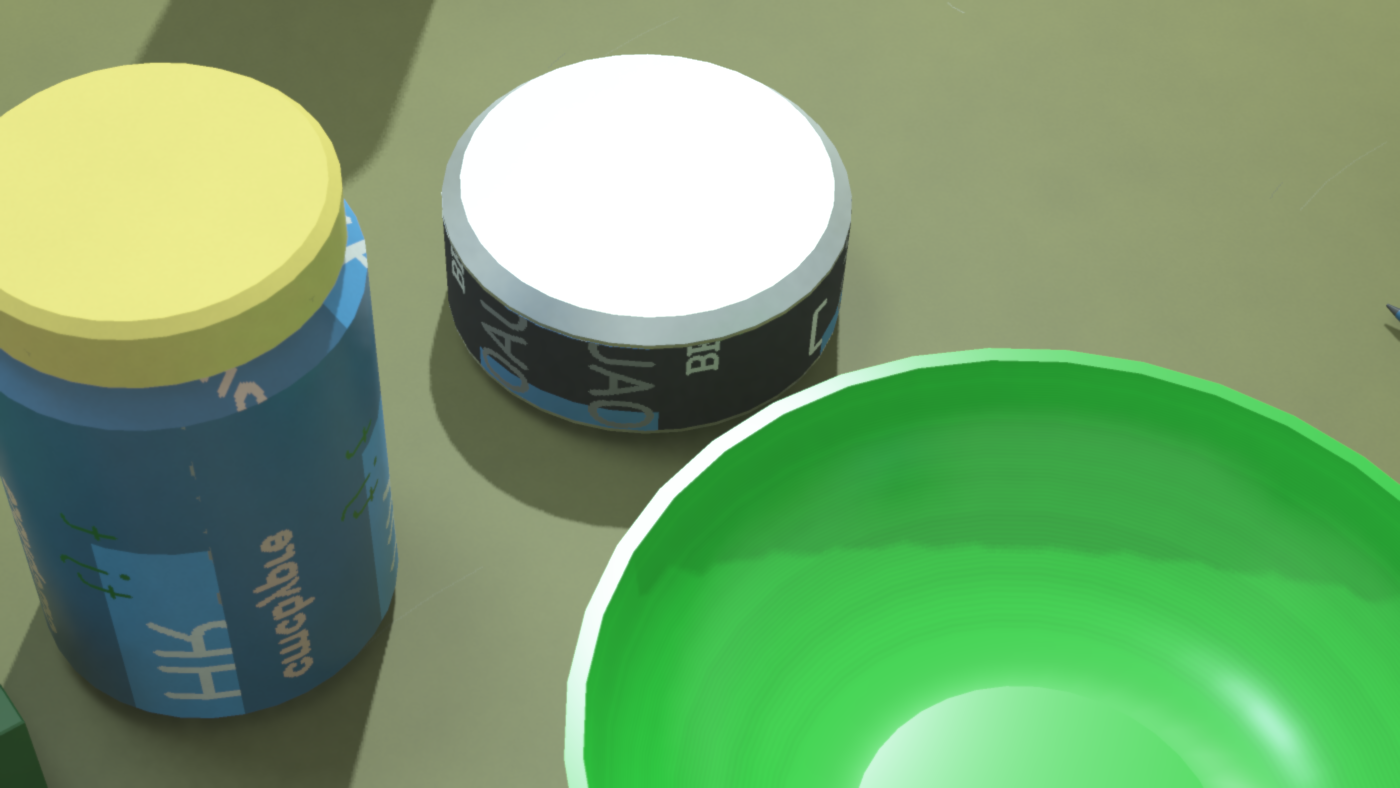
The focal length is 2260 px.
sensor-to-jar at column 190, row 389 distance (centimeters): 35.0
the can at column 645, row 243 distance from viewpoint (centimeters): 45.3
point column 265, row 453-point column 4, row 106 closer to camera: point column 265, row 453
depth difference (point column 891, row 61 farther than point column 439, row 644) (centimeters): 11.4
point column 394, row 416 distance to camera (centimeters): 46.7
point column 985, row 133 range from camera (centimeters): 53.0
